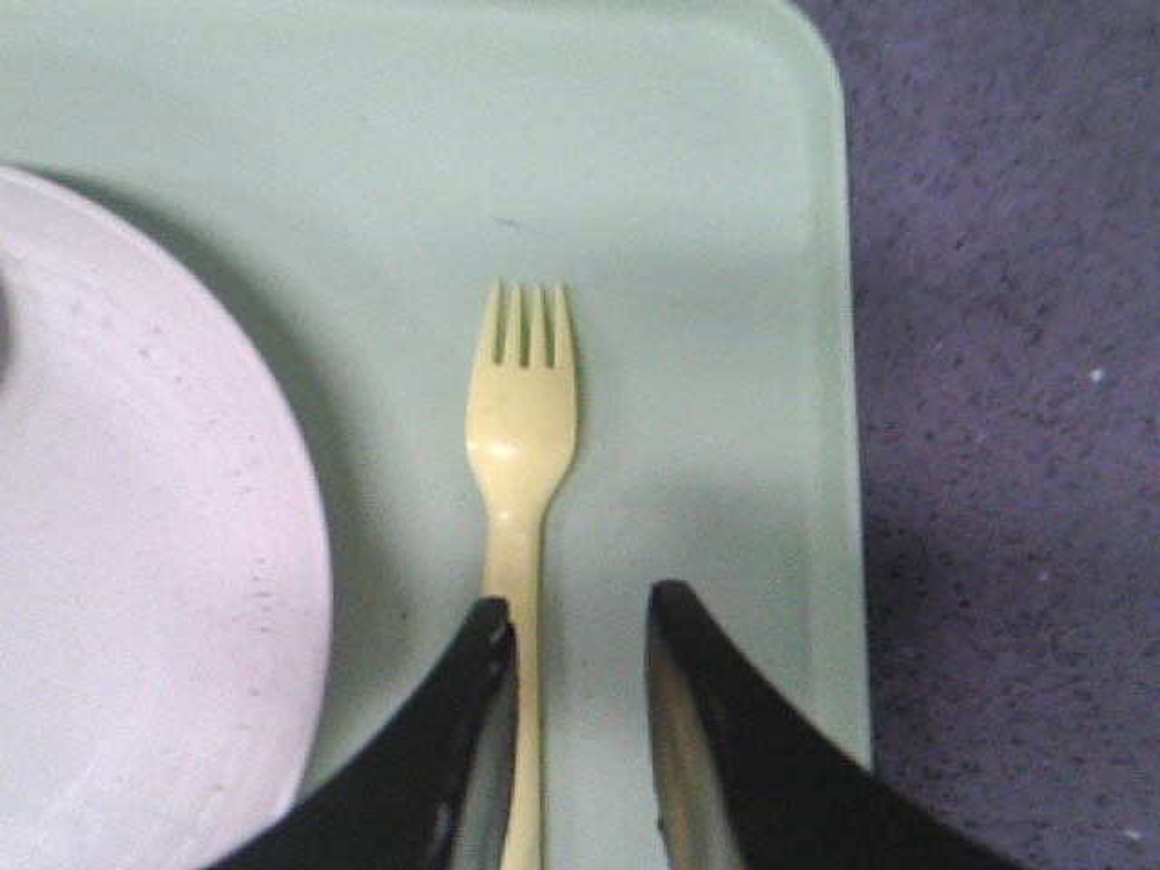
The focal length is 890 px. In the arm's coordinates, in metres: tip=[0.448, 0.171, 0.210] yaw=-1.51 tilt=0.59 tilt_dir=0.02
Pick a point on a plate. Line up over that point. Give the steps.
Plate: at (167, 584)
Going straight down, the gripper lands at: (585, 642)
Gap right in the picture: about -0.094 m
Gap up in the picture: about 0.015 m
Picture right, in the arm's axes = (cos(yaw), sin(yaw)) = (cos(-1.51), sin(-1.51)) = (0.061, -0.998)
Picture up, in the arm's axes = (-sin(yaw), cos(yaw)) = (0.998, 0.061)
Move = gap right * picture right + gap up * picture up = -0.094 * (0.061, -0.998) + 0.015 * (0.998, 0.061) = (0.009, 0.095) m
New position = tip + move = (0.448, 0.171) + (0.009, 0.095) = (0.457, 0.266) m
Length of the move = sqrt(0.009^2 + 0.095^2) = 0.095 m
Lined up already (within 0.02 m)? 0.095 >= 0.02, so no
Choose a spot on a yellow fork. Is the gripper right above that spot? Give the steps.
Yellow fork: at (521, 399)
Going straight down, the gripper lands at: (585, 642)
Gap right in the picture: about -0.015 m
Gap up in the picture: about 0.056 m
Picture right, in the arm's axes = (cos(yaw), sin(yaw)) = (cos(-1.51), sin(-1.51)) = (0.061, -0.998)
Picture up, in the arm's axes = (-sin(yaw), cos(yaw)) = (0.998, 0.061)
Move = gap right * picture right + gap up * picture up = -0.015 * (0.061, -0.998) + 0.056 * (0.998, 0.061) = (0.055, 0.018) m
New position = tip + move = (0.448, 0.171) + (0.055, 0.018) = (0.503, 0.189) m
Length of the move = sqrt(0.055^2 + 0.018^2) = 0.058 m
Lined up (within 0.02 m)? 0.058 >= 0.02, so no
